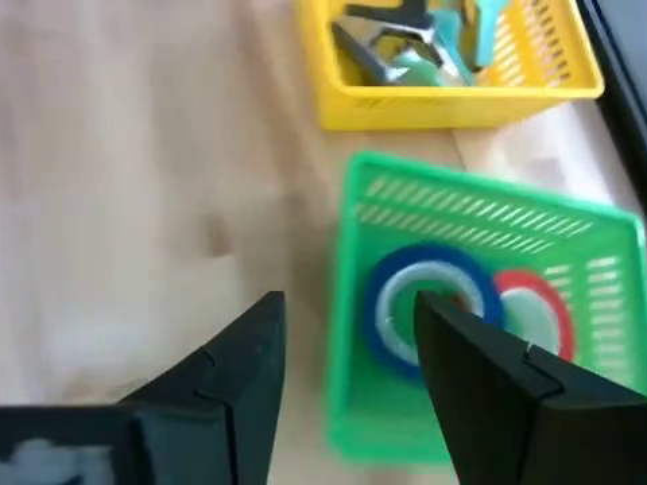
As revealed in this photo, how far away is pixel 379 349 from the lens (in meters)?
0.187

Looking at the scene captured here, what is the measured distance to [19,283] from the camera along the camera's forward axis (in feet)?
0.578

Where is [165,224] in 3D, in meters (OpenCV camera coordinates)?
(-0.072, -0.008, 0.200)

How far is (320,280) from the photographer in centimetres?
21.6

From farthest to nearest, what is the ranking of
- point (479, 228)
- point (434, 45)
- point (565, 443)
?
1. point (434, 45)
2. point (479, 228)
3. point (565, 443)

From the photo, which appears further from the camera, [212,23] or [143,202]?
[212,23]

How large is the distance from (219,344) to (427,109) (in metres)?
0.175

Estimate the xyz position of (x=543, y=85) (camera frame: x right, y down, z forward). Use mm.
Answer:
(124, -88, 246)

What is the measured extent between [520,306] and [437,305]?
0.124 meters

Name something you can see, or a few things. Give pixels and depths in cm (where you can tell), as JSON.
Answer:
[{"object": "green bin", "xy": [496, 288], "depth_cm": 20.1}, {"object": "blue roll", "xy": [383, 307], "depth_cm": 19.0}, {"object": "red roll", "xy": [537, 313], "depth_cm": 20.5}, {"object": "yellow bin", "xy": [456, 81]}]

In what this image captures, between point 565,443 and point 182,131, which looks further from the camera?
point 182,131

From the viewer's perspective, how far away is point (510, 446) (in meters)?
0.071

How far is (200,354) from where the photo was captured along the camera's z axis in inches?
2.87

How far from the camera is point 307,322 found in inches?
8.22

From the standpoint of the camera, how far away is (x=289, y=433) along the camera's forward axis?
0.194 meters

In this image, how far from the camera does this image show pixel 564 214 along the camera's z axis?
197mm

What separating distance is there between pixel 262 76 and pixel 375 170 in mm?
101

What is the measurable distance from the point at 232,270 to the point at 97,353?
2.58 inches
